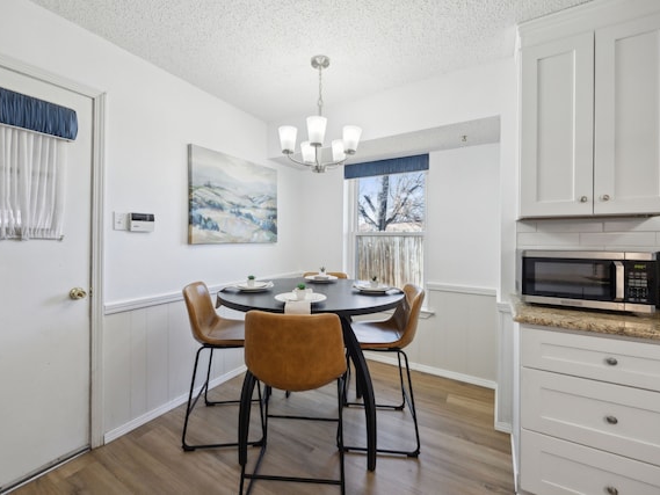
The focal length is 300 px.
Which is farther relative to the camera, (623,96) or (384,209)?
(384,209)

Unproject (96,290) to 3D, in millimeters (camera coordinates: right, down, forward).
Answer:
(-1429, 263, 1760)

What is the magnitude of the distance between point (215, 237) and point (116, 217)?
772 mm

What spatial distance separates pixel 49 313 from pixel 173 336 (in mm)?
802

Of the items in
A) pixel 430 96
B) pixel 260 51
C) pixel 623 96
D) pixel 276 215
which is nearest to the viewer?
pixel 623 96

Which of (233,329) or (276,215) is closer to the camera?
(233,329)

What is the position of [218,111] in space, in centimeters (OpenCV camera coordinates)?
(-100, -121, 260)

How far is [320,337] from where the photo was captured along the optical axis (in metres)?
1.35

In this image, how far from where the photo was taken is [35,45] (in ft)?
4.96

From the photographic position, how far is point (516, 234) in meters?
1.99

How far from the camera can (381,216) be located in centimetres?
340

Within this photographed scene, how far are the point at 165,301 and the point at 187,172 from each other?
102cm

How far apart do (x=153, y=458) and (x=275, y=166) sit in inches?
105

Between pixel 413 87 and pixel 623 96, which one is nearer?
pixel 623 96

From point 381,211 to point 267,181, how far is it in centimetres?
131

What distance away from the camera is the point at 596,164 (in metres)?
1.57

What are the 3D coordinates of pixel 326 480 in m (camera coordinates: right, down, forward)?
(-0.02, 1.21, 1.54)

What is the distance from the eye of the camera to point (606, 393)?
1301 mm

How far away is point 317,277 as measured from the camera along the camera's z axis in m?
2.48

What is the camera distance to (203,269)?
97.3 inches

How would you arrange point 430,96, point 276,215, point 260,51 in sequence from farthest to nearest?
point 276,215, point 430,96, point 260,51

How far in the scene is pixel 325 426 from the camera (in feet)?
6.70

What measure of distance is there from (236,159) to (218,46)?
949mm
